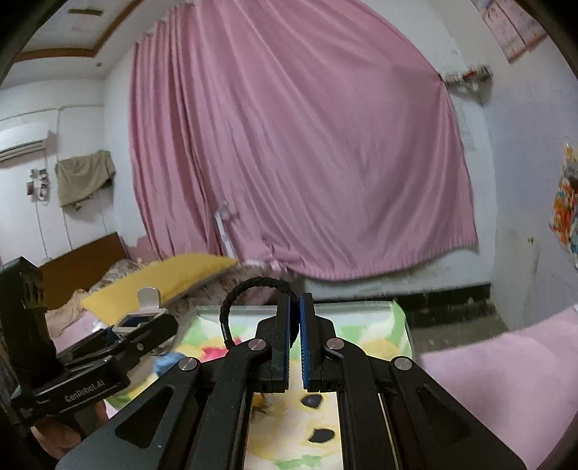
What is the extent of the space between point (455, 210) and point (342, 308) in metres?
1.099

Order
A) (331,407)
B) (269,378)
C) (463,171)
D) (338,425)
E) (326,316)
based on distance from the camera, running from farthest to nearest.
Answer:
(463,171), (326,316), (331,407), (338,425), (269,378)

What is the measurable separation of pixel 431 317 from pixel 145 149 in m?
2.509

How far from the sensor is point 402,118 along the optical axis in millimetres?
902

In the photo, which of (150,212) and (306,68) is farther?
(150,212)

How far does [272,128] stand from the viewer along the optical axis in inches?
45.75

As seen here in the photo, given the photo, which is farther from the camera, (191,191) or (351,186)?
(191,191)

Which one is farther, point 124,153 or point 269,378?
point 124,153

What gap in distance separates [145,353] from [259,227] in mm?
1325

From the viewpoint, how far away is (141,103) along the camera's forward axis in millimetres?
1321

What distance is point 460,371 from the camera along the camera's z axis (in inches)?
6.27

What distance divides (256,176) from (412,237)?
0.978 meters

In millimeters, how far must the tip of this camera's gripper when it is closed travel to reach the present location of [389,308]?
207

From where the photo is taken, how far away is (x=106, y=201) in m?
1.930

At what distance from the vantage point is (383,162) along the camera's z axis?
1022mm

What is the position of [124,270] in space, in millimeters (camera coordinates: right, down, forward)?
(-1682, 274, 1784)

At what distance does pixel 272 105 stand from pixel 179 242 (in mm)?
1288

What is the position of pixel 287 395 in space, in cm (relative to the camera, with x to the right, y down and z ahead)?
(-0.4, 16.7, 20.3)

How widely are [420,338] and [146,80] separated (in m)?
2.873

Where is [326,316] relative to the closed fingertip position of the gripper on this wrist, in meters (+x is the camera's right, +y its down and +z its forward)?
(0.051, 0.071, 0.184)

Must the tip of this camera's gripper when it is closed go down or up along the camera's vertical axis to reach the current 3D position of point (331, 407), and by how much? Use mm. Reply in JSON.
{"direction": "down", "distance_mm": 128}

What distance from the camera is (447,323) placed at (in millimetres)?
1073

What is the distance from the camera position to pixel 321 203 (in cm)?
123.4

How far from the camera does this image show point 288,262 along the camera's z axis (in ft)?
4.538

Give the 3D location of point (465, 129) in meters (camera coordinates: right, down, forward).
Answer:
(0.973, -0.631, 0.821)

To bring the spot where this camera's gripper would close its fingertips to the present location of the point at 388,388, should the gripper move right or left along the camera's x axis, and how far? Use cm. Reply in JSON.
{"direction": "right", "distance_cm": 3.3}

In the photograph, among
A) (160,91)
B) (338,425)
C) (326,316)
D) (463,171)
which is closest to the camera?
(338,425)
